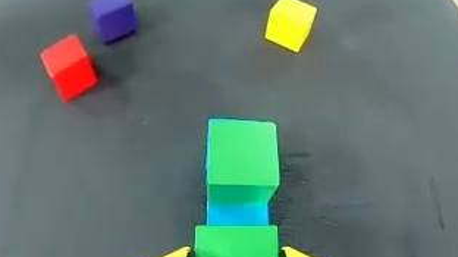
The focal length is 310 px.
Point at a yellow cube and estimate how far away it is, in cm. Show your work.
Location: (291, 16)
Endpoints: (269, 13), (311, 32)
Span in the image = √((311 - 269)² + (32 - 13)²) = 46 px
Real span ≈ 3.5 cm
Depth = focal length · real span / span in the image = 310 · 3.5 / 46 = 23.6 cm
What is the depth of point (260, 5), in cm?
27.2
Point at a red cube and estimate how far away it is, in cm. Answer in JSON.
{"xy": [66, 60], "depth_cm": 18.0}
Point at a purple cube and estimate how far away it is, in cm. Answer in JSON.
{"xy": [112, 9], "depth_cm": 20.7}
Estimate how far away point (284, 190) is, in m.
0.187
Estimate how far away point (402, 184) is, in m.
0.199
